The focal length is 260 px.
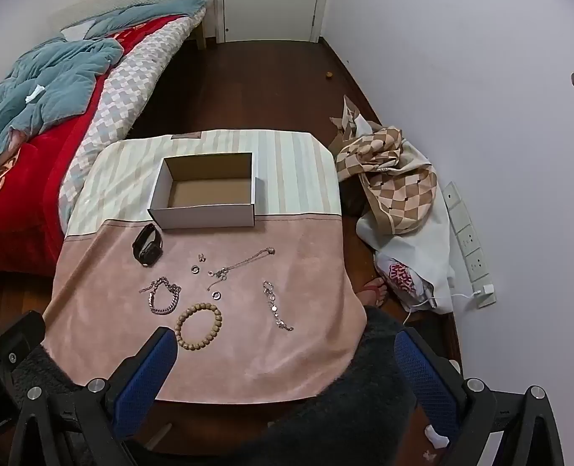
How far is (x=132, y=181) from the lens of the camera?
490 mm

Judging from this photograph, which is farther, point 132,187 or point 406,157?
point 406,157

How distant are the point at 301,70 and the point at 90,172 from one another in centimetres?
164.9

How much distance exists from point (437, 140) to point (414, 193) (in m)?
0.27

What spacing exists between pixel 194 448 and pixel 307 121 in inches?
61.26

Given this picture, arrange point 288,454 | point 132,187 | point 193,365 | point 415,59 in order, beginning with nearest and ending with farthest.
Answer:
point 288,454, point 193,365, point 132,187, point 415,59

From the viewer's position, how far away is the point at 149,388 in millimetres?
74

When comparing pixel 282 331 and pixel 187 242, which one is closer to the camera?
pixel 282 331

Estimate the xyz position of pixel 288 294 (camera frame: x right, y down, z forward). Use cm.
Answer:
(0.3, 10.0, 41.1)

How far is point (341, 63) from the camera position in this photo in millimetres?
1632

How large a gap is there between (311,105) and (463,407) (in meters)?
1.58

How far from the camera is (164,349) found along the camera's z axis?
0.09 metres

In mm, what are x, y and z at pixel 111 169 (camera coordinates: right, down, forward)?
(-420, -163, 506)

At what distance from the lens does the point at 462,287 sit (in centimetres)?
73.5

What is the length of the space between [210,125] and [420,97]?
1.03m

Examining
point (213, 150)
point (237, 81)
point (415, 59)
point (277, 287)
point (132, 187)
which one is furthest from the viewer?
point (237, 81)

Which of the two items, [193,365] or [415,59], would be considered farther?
[415,59]

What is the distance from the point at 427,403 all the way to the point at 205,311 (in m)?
0.37

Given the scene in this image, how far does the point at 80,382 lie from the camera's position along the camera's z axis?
28.9cm

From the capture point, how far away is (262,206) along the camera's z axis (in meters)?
0.49

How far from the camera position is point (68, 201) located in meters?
0.44

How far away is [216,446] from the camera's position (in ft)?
1.94

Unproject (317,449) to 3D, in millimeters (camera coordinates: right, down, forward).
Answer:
(40, 277, 245)
